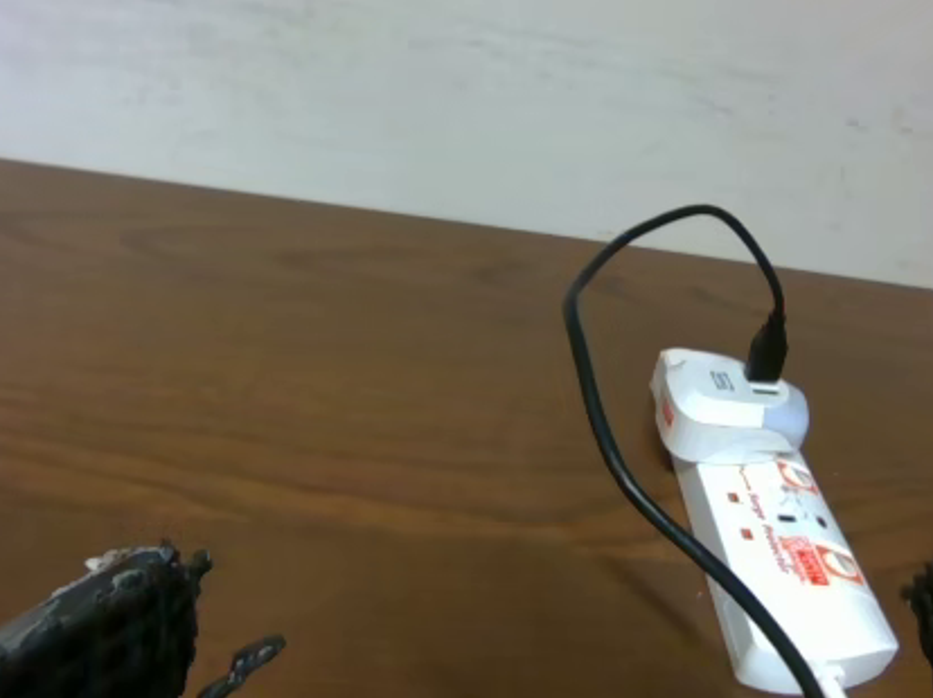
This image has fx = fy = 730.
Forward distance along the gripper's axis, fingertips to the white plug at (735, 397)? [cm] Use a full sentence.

The axial distance from the jaws to the white plug at (735, 397) is 23.4 cm.

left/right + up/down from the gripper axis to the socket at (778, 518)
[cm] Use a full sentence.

The in-plane displacement from the gripper axis to the socket at (778, 518) amounts to 10.2 cm to the right and 13.4 cm down.

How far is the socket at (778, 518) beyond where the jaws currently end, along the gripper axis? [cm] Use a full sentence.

The axial distance from the jaws to the socket at (778, 518) is 19.3 cm.

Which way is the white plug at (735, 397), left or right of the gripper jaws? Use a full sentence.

To line up with the white plug at (735, 397), the gripper must shift right.

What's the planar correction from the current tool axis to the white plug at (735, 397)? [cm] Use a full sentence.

In the gripper's frame, pointing the fingers straight at the white plug at (735, 397) calls for a shift of 8.8 cm to the right and 9.4 cm down.

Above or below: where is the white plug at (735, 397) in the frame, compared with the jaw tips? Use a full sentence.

In the frame, the white plug at (735, 397) is above the jaw tips.

